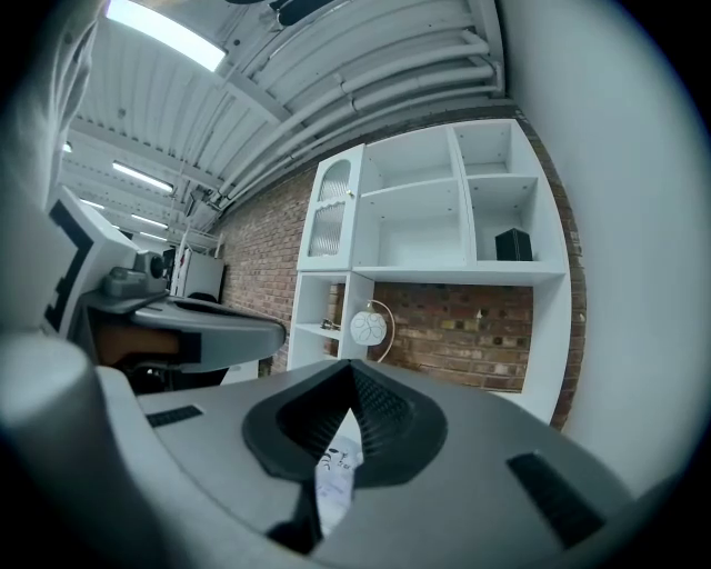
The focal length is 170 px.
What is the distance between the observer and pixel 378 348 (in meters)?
0.81

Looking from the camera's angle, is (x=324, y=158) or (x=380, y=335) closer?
(x=380, y=335)

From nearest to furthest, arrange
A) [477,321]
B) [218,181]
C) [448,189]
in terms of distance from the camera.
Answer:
1. [448,189]
2. [477,321]
3. [218,181]

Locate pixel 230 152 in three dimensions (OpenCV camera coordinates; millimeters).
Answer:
(-1708, -1755, 1663)

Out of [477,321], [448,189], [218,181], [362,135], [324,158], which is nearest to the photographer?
[448,189]

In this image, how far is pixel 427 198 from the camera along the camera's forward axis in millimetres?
592

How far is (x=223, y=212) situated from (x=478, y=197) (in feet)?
13.53

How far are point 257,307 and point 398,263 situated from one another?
1.38 m

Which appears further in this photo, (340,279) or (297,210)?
(297,210)

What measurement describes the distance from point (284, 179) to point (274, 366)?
190.9 cm

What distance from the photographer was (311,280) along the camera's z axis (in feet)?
2.62

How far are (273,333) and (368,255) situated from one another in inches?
25.61

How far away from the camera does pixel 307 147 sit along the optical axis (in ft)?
4.25

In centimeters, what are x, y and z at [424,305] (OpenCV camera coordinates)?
(32.4, 11.6, 73.0)

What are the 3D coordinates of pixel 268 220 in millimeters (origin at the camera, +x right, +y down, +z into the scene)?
(-938, -647, 1661)

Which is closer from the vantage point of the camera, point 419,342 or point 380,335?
point 380,335

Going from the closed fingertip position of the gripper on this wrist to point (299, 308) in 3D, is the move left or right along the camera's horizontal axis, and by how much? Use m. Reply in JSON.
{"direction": "left", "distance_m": 0.243}

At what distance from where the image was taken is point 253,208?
1.99 metres

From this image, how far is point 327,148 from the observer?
1.36m

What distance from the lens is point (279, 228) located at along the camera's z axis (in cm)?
149.6

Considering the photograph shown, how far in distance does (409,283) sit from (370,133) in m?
1.28

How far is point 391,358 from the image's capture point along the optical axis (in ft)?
2.50

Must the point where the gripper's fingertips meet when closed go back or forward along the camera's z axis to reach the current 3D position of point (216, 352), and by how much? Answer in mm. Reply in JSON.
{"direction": "back", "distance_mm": 33}

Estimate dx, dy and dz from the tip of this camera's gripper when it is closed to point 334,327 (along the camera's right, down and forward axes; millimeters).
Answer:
(-76, 153, 599)

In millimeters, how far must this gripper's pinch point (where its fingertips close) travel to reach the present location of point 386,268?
458

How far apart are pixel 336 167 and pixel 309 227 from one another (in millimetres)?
352

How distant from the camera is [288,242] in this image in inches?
53.95
